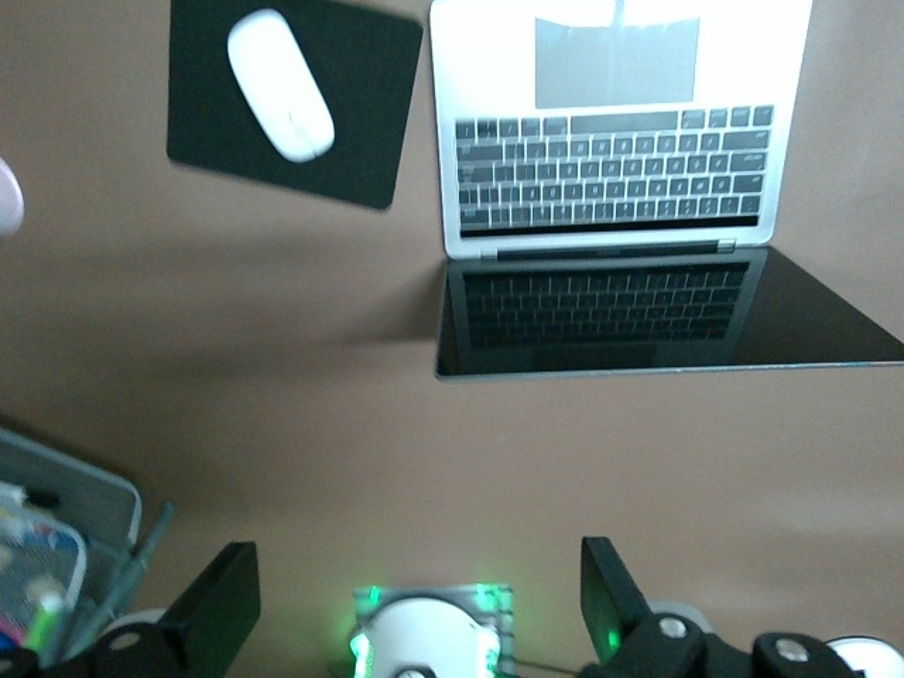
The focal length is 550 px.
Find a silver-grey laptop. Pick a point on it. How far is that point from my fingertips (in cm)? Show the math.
Where the fingertips would meet: pixel (422, 551), depth ≈ 16.4 cm
Silver-grey laptop: pixel (603, 123), depth ≈ 46.8 cm
Forward = object depth − fingertip depth = 46.8 − 16.4 = 30.4 cm
Right of the fingertips ≈ 13.7 cm
Down from the fingertips ≈ -25.3 cm
Distance = √(forward² + right² + down²) = √(30.4² + 13.7² + (-25.3)²) = 41.9 cm
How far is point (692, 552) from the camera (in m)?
0.64
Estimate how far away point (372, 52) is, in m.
0.46
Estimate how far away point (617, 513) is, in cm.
62.2
